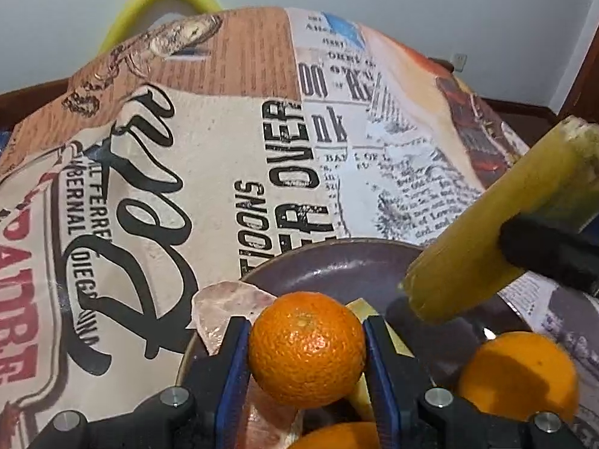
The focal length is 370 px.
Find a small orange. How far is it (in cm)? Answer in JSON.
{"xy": [306, 346], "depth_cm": 9.8}
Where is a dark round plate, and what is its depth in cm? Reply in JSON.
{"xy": [346, 270], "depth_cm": 20.3}
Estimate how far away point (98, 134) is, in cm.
31.4
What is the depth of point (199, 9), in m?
1.043
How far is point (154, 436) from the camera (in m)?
0.063
